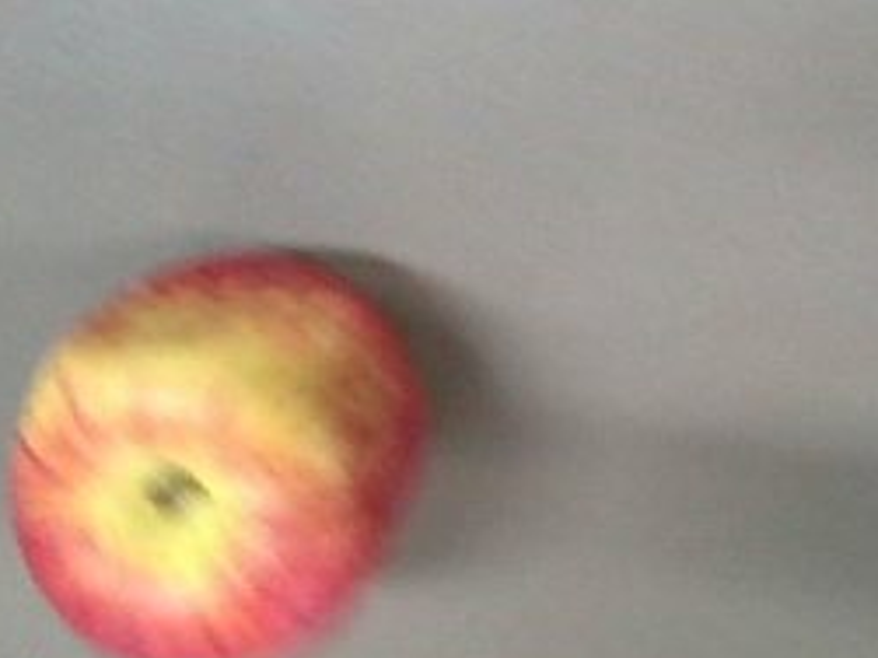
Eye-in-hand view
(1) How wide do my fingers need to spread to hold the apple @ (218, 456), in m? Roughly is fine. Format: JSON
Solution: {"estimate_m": 0.08}
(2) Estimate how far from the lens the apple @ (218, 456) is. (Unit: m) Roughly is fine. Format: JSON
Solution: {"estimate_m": 0.23}
